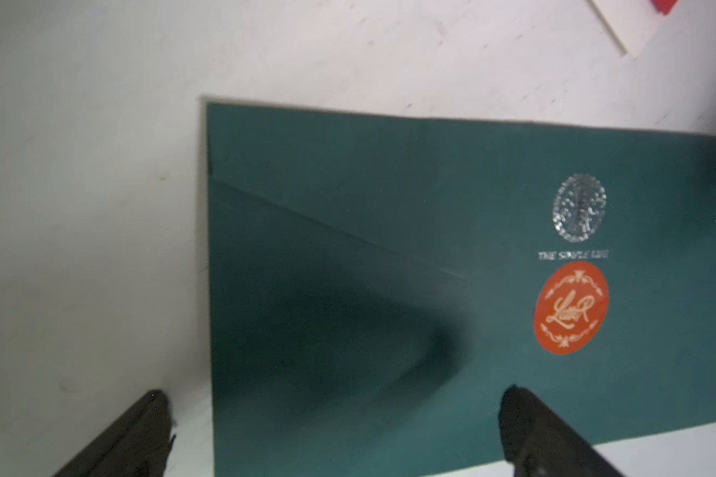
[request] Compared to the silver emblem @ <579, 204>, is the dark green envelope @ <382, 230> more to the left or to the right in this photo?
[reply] Left.
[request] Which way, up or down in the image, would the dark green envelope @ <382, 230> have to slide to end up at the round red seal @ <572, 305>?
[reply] Down.
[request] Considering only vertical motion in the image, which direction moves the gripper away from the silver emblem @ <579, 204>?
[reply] Down.
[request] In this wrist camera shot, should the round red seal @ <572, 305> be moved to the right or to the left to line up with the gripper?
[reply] Left.
